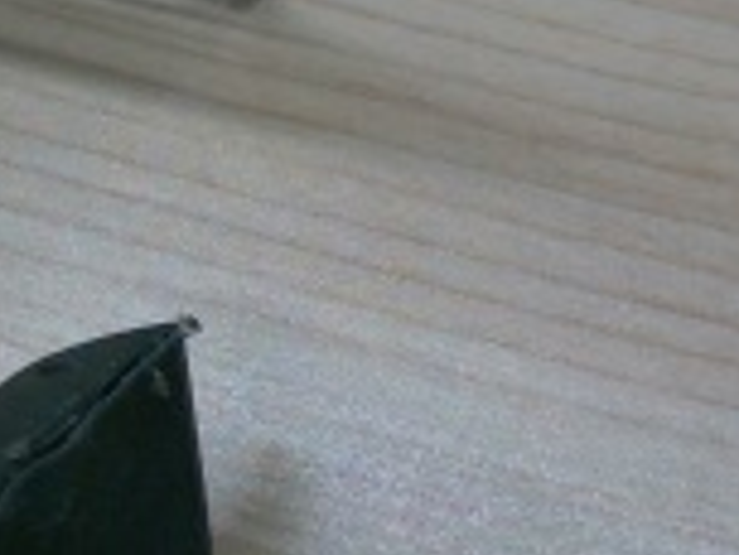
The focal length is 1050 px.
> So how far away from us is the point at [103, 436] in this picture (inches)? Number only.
2.9
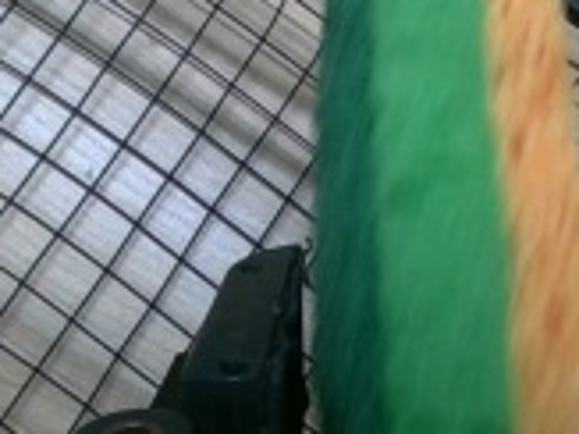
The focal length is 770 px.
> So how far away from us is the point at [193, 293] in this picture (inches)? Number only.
6.9
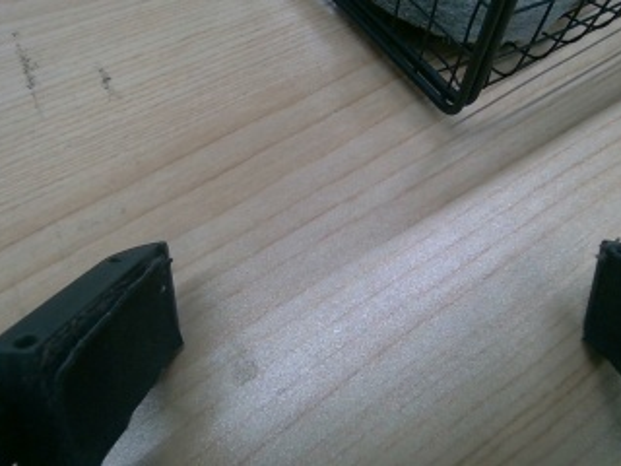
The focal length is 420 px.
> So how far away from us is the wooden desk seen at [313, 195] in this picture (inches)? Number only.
4.6
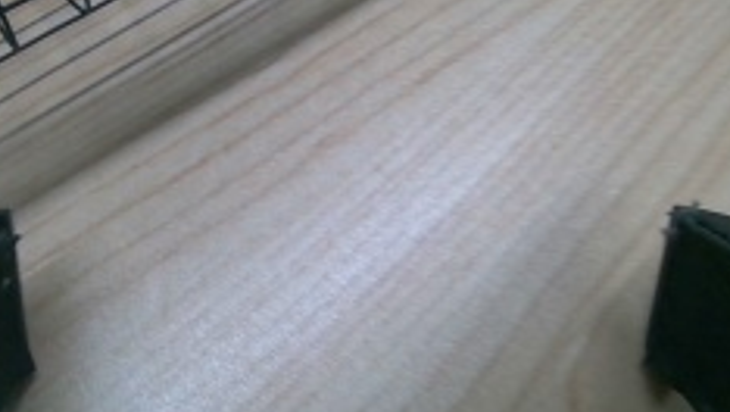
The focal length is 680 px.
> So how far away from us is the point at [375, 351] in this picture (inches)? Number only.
4.0
